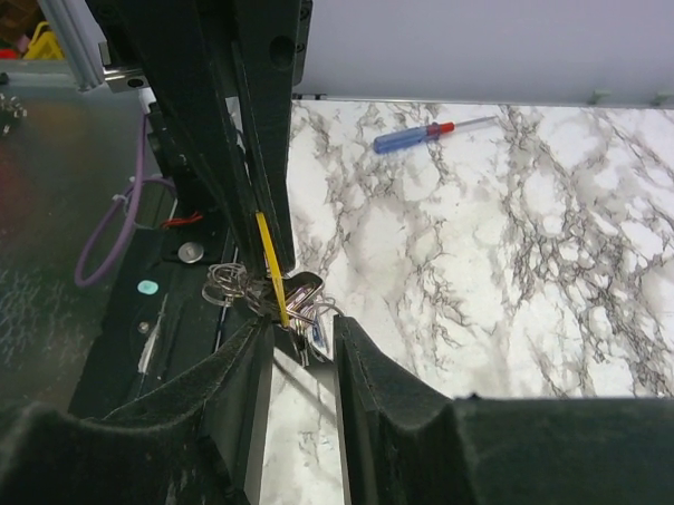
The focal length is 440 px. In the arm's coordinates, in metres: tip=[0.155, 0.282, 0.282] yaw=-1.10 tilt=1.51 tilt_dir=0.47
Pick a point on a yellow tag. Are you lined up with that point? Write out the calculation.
Yellow tag: pixel (270, 255)
Going straight down, the gripper lands at: (310, 485)
Offset right in the image ~ -0.011 m
Offset up in the image ~ 0.022 m
Image right, in the arm's axes = (cos(yaw), sin(yaw)) = (cos(-1.10), sin(-1.10)) = (0.454, -0.891)
Image up, in the arm's axes = (-sin(yaw), cos(yaw)) = (0.891, 0.454)
Move = offset right * image right + offset up * image up = -0.011 * (0.454, -0.891) + 0.022 * (0.891, 0.454) = (0.015, 0.020) m
Goal = tip + move = (0.155, 0.282) + (0.015, 0.020) = (0.170, 0.302) m
Distance to move = sqrt(0.015**2 + 0.020**2) = 0.025 m
Lined up (within 0.02 m)? 0.025 >= 0.02, so no
